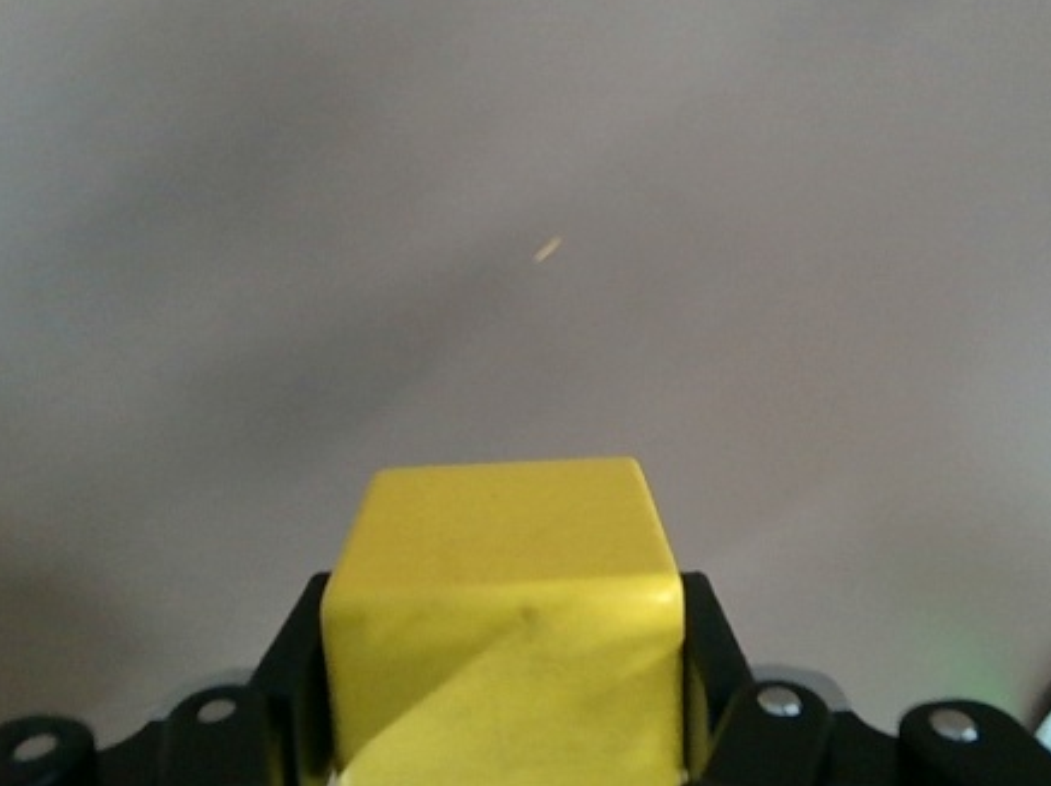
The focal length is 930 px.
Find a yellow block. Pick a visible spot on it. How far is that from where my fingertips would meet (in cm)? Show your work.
Where the fingertips would meet: pixel (512, 611), depth: about 16.4 cm
Yellow block: pixel (501, 606), depth: about 12.7 cm
Ahead = object depth - fingertip depth = 12.7 - 16.4 = -3.7 cm
Right of the fingertips: about 0.1 cm
Down from the fingertips: about -1.4 cm
Straight-line distance = sqrt(ahead^2 + right^2 + down^2) = sqrt((-3.7)^2 + 0.1^2 + (-1.4)^2) = 4.0 cm
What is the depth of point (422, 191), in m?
0.368
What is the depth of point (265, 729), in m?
0.114
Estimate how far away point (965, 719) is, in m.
0.105
